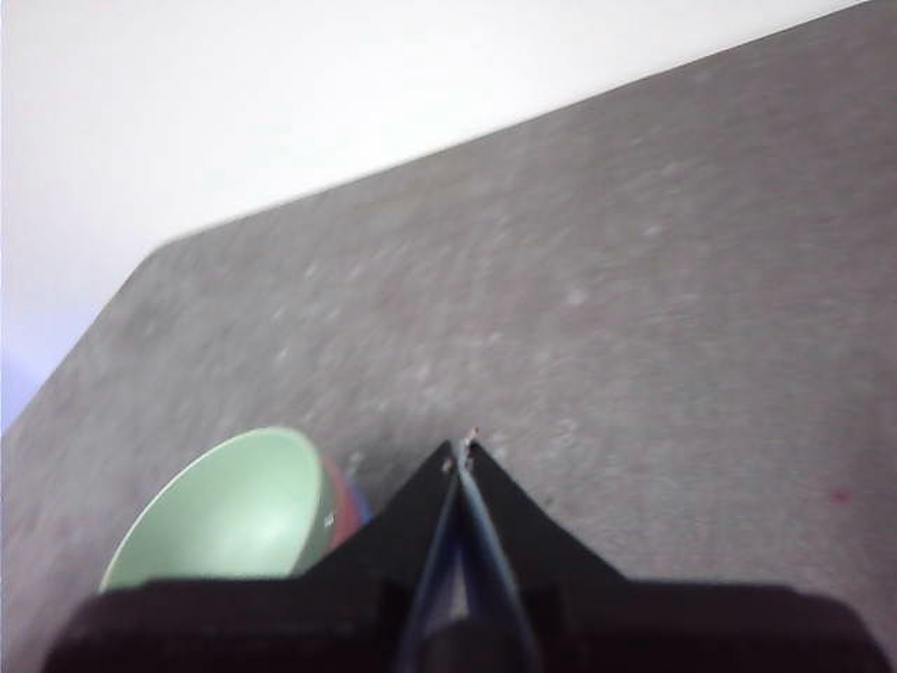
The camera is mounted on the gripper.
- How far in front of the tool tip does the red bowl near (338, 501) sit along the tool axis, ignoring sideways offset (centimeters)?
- 16.9 cm or so.
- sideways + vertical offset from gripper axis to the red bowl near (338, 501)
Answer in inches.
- You'd move 2.5 in to the left and 5.3 in down.
